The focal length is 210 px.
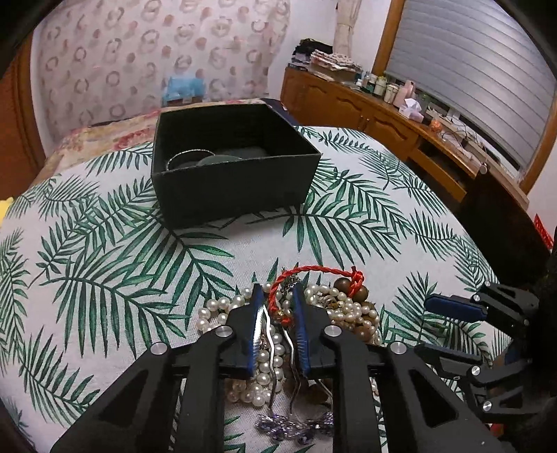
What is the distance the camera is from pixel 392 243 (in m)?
0.196

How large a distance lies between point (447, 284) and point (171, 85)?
210.6 centimetres

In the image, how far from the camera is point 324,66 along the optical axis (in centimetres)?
126.5

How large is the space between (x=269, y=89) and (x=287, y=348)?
7.497ft

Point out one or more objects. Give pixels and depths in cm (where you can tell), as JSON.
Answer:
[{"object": "black box", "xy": [230, 167], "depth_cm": 13.6}, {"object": "red cord bracelet", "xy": [313, 270]}, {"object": "wavy silver hairpin", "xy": [270, 335], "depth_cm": 11.4}, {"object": "silver bangle", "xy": [190, 155]}]

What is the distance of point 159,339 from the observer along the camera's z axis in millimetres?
108

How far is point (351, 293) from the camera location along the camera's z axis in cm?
13.9

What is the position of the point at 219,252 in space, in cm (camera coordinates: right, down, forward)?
(-4.4, 1.1, 15.7)

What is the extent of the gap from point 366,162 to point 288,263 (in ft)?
0.751

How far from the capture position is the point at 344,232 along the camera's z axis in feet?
0.629

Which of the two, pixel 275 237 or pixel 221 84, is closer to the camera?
pixel 275 237

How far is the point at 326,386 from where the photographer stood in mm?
101

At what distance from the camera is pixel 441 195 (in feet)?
3.299

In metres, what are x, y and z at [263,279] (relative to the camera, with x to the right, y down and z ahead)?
(-0.011, 0.030, 0.149)

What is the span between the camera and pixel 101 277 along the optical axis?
120mm

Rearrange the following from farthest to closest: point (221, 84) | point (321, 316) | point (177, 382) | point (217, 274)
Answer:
point (221, 84)
point (217, 274)
point (321, 316)
point (177, 382)

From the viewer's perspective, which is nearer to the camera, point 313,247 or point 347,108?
point 313,247

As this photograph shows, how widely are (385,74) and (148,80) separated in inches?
79.51
